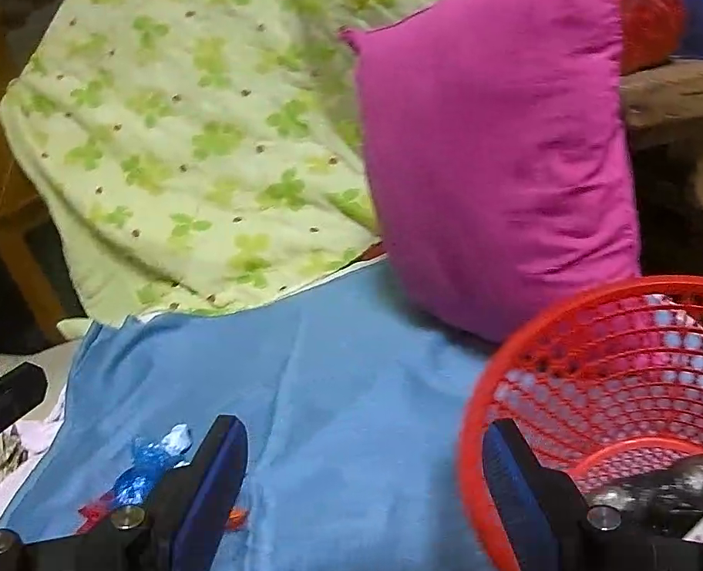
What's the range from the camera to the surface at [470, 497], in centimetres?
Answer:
19.9 centimetres
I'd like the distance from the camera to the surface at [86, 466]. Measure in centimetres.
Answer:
59.0 centimetres
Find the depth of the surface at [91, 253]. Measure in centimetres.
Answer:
116.1 centimetres
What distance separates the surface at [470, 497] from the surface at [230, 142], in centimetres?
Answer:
103.3 centimetres
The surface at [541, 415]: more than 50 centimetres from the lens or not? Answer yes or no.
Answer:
no
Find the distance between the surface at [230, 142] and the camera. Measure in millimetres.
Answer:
1068 millimetres
